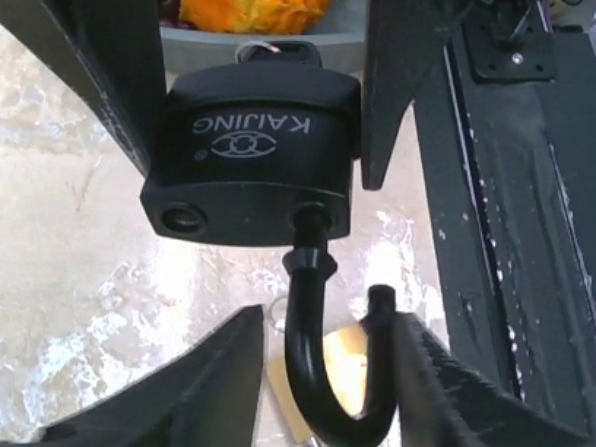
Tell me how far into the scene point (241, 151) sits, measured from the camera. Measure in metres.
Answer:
approx. 0.15 metres
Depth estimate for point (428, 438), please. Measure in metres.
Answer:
approx. 0.09 metres
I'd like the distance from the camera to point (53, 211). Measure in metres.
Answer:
approx. 0.38 metres
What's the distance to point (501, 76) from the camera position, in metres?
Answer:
approx. 0.44 metres
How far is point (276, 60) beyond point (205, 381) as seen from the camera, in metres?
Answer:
approx. 0.07 metres
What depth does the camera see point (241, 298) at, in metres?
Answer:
approx. 0.37 metres
